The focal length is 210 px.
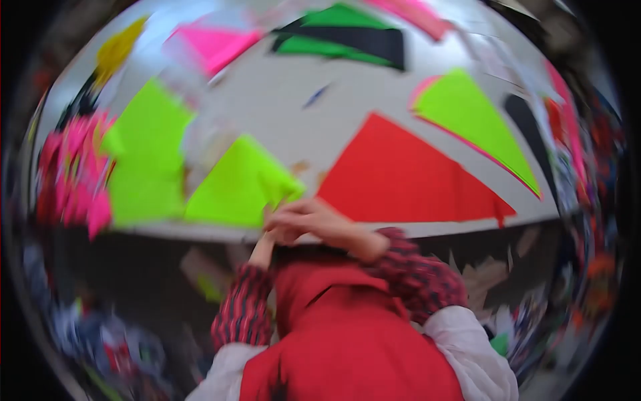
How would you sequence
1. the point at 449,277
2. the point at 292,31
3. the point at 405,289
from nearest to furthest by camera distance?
the point at 449,277 < the point at 405,289 < the point at 292,31

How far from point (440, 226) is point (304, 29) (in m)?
0.853

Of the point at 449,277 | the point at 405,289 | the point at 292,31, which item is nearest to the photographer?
the point at 449,277

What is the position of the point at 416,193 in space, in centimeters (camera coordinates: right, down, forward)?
(31.2, -0.9, 59.5)

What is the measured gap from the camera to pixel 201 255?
1311 millimetres

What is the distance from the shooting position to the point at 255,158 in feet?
1.673

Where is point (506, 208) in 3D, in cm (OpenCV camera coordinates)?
(85.6, 5.8, 63.4)

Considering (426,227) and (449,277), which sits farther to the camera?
(426,227)

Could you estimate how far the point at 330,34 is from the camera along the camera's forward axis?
58.0 cm

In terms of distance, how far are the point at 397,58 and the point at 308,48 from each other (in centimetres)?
34.1

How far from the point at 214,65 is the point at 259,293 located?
2.397ft

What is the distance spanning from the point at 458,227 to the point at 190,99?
103.6 centimetres

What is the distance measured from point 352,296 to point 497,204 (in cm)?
75.8

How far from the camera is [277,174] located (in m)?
0.528

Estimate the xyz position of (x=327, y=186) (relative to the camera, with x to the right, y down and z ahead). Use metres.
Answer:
(0.030, -0.026, 0.596)

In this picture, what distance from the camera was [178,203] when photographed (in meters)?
0.554

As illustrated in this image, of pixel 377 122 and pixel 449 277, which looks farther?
pixel 377 122

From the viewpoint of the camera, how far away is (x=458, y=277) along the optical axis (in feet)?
0.883

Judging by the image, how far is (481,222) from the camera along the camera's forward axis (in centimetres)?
62.3

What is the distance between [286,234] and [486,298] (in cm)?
240.0

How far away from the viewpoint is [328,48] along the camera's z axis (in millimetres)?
591

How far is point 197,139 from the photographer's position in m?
0.545

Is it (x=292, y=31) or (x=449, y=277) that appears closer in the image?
(x=449, y=277)
